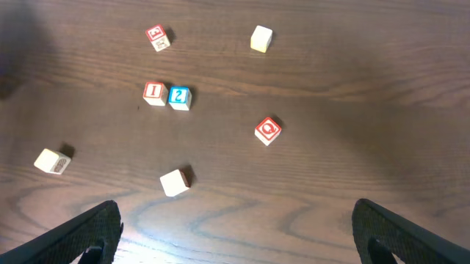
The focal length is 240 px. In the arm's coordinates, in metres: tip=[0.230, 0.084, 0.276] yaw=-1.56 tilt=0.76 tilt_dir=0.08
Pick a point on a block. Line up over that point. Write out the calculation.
Block: at (53, 161)
Spot straight below the gripper: (245, 213)
Gap right in the image ~ -0.305 m
Gap up in the image ~ 0.076 m
Image right, in the arm's axes = (cos(yaw), sin(yaw)) = (cos(-1.56), sin(-1.56)) = (0.011, -1.000)
Image up, in the arm's axes = (-sin(yaw), cos(yaw)) = (1.000, 0.011)
Move = gap right * image right + gap up * image up = -0.305 * (0.011, -1.000) + 0.076 * (1.000, 0.011) = (0.073, 0.306) m
New position = tip + move = (0.230, 0.084) + (0.073, 0.306) = (0.303, 0.390) m
Length of the move = sqrt(0.073**2 + 0.306**2) = 0.315 m
Already lined up (within 0.02 m)? 0.315 >= 0.02, so no
